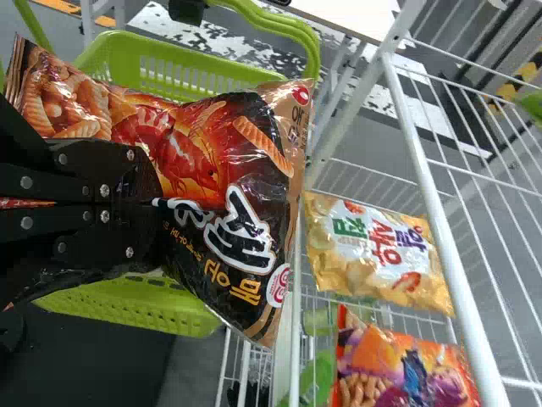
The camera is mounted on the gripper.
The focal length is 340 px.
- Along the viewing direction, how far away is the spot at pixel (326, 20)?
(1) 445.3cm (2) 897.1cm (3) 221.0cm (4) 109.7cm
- (4)
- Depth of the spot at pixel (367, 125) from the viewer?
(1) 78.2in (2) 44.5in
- (1)
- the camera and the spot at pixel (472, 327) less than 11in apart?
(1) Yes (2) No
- (1)
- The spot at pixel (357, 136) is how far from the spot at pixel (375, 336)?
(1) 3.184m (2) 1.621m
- (2)
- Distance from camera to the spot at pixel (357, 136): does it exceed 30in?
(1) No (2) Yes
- (2)
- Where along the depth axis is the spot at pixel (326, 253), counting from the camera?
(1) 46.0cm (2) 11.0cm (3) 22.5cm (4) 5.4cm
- (1)
